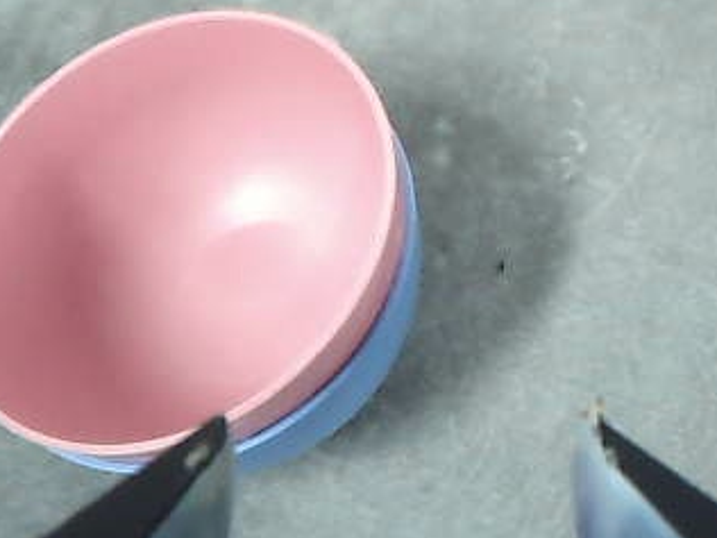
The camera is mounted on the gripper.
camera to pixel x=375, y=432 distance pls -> about 35.9 centimeters
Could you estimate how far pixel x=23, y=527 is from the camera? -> about 38.5 centimeters
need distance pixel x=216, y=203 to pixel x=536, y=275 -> about 12.7 centimeters
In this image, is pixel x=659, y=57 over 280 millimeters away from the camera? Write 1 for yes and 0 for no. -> 1
